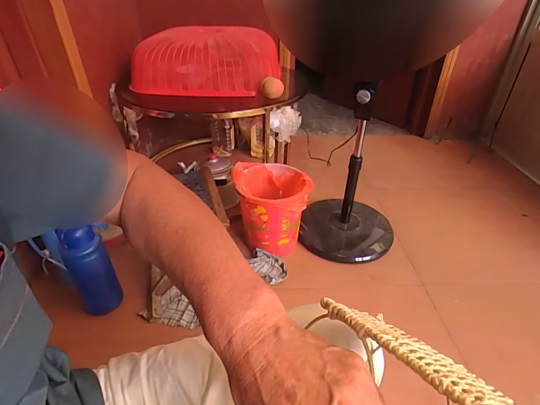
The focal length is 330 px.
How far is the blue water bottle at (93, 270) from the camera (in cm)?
89.9
